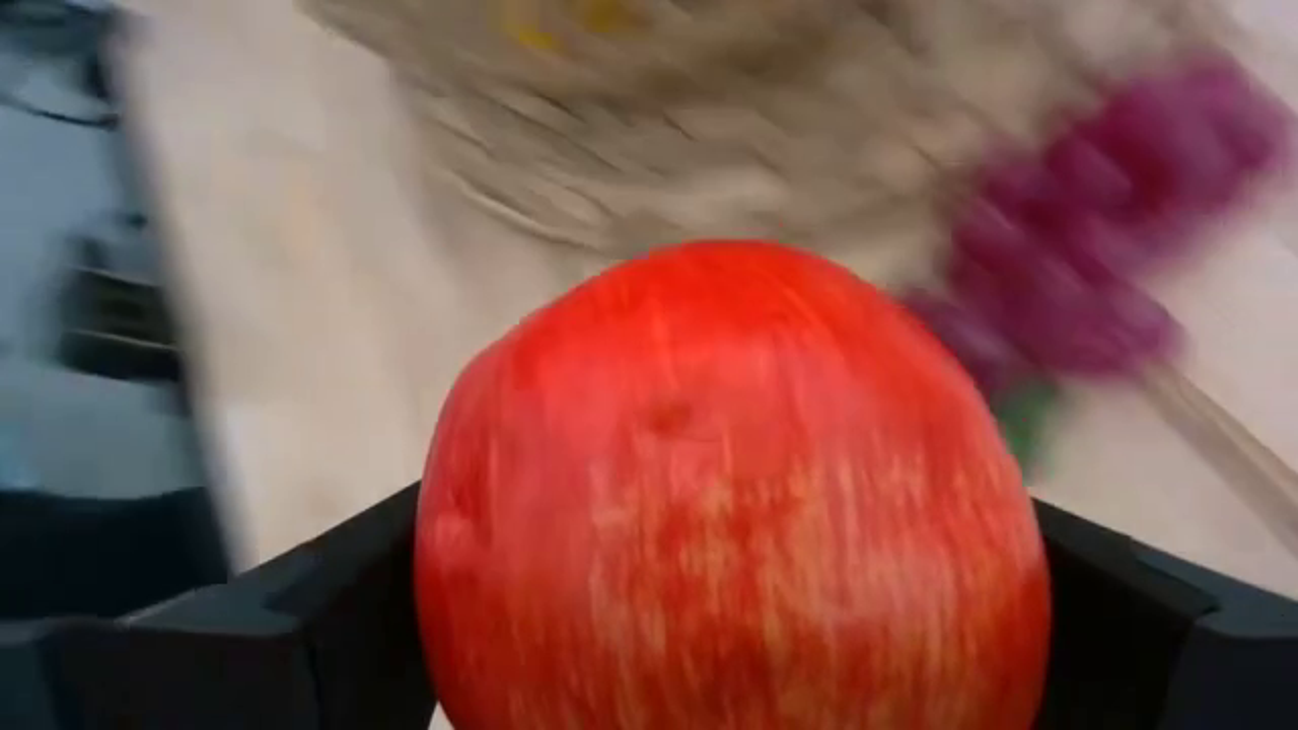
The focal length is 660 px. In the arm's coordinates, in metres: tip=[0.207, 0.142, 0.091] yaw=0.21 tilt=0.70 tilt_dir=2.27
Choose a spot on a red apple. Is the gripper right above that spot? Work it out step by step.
Red apple: pixel (731, 487)
Where the gripper would land: (706, 479)
Gap right in the image ≈ 0.016 m
Gap up in the image ≈ -0.005 m
Image right, in the arm's axes = (cos(yaw), sin(yaw)) = (cos(0.21), sin(0.21)) = (0.978, 0.208)
Image up, in the arm's axes = (-sin(yaw), cos(yaw)) = (-0.208, 0.978)
Move = gap right · image right + gap up · image up = 0.016 · (0.978, 0.208) + (-0.005) · (-0.208, 0.978) = (0.017, -0.002) m
Target = tip + move = (0.207, 0.142) + (0.017, -0.002) = (0.224, 0.140) m
Distance to move = √(0.017² + (-0.002)²) = 0.017 m
Lined up (within 0.02 m)? 0.017 < 0.02, so yes
